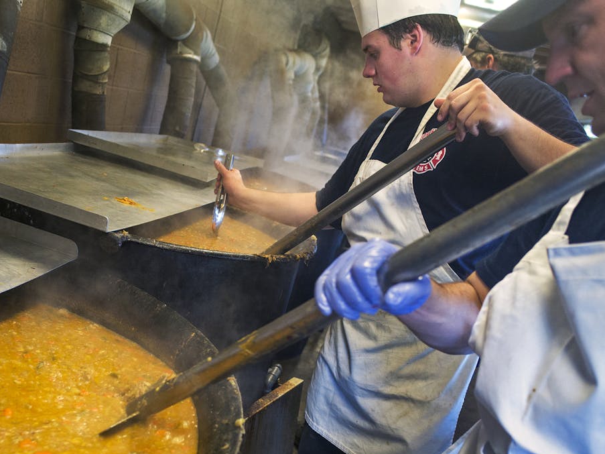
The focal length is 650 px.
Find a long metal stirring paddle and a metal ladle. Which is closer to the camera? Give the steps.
Long metal stirring paddle: pixel (364, 191), depth ~ 160.3 cm
Metal ladle: pixel (220, 202), depth ~ 222.4 cm
Depths: 160.3 < 222.4
Closer: long metal stirring paddle
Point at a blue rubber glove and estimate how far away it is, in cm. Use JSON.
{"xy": [364, 284], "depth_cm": 107.8}
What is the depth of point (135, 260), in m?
1.71
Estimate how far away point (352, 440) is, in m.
1.91
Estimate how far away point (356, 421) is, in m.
1.90
